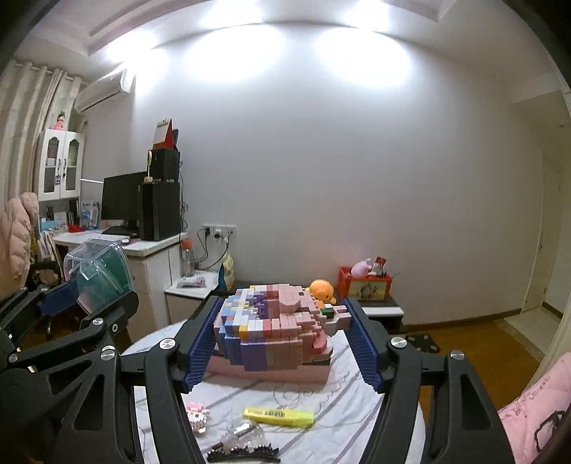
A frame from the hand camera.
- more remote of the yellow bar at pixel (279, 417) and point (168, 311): point (168, 311)
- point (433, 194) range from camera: 1.33 m
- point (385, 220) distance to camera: 1.40 m
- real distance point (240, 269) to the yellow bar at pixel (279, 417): 1.33 m
